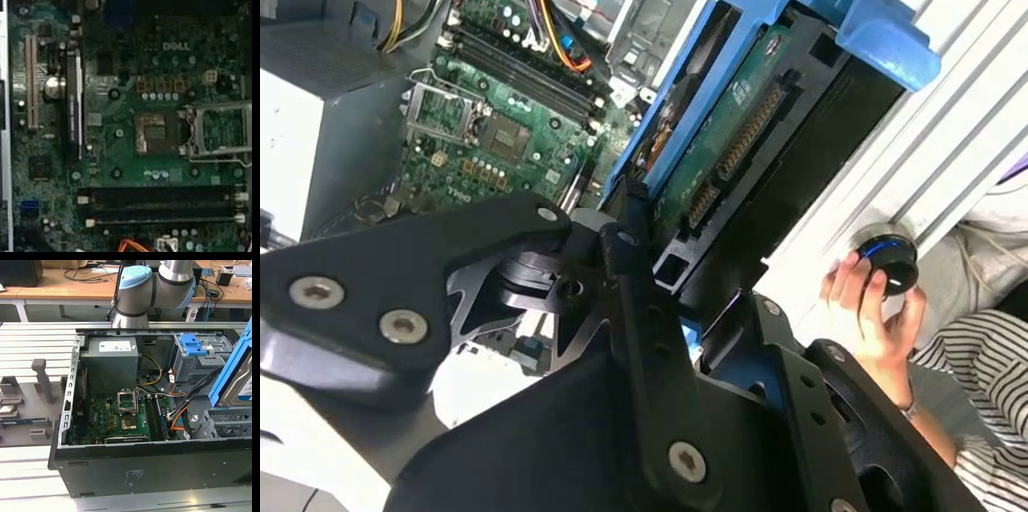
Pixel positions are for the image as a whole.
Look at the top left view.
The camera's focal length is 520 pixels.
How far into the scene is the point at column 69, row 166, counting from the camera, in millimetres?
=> 475 millimetres
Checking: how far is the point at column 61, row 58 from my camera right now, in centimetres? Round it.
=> 48 centimetres
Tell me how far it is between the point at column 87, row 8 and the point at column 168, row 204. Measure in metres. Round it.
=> 0.19 metres
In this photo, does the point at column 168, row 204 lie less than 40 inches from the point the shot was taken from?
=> Yes
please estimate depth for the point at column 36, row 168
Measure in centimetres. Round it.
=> 47 centimetres
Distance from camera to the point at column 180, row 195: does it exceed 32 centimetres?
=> Yes
